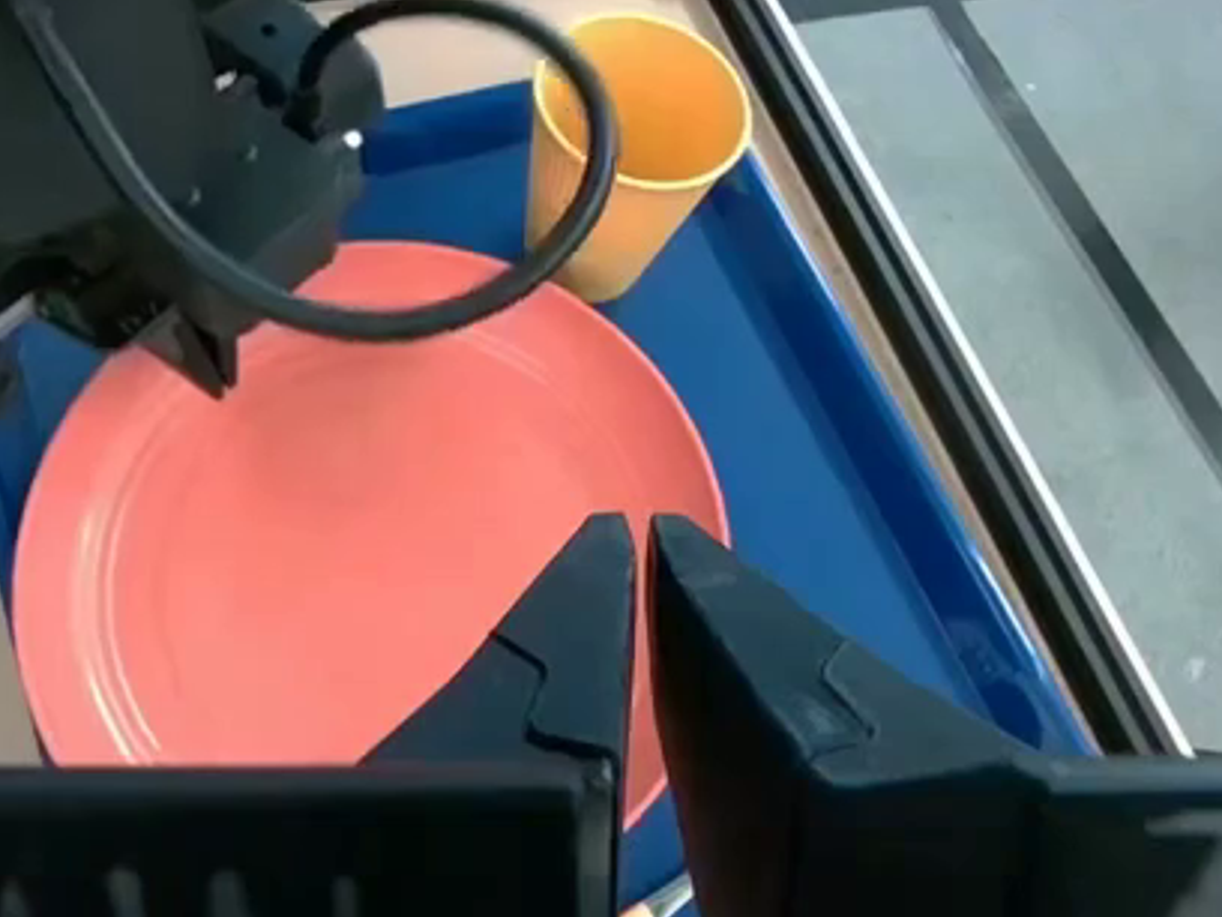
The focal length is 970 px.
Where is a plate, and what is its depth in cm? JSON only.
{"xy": [286, 540], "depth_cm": 37.9}
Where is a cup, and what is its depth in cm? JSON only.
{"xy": [672, 82], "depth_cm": 39.2}
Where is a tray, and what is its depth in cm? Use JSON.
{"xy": [846, 525], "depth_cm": 44.7}
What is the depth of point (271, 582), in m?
0.37
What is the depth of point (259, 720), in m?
0.35
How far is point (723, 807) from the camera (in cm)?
7.3
